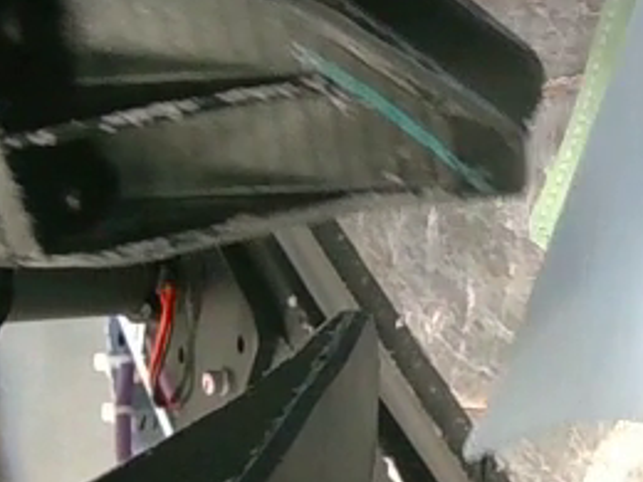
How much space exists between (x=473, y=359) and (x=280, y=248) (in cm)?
12.0

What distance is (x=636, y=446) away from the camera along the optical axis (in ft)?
0.698

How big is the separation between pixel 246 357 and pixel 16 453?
1.241 feet

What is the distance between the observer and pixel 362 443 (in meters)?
0.127

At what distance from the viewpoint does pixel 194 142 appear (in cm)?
17.6

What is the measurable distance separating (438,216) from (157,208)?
111 millimetres

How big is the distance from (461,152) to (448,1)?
0.105 ft

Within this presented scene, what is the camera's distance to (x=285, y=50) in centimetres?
16.3

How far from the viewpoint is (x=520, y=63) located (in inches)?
7.42

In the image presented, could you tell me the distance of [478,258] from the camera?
262 mm

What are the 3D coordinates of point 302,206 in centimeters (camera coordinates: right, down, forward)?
(-0.2, -0.6, 17.7)

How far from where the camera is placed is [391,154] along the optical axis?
0.171 m

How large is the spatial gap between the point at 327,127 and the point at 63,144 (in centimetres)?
4.1

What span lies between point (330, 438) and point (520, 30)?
0.158 m

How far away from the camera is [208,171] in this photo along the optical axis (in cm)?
17.9

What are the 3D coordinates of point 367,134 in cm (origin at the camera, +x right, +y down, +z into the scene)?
(0.8, -1.7, 17.0)

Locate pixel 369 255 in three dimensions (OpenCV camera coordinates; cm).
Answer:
(1.5, 0.4, 31.2)

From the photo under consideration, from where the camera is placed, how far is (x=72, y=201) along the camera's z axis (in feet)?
0.584
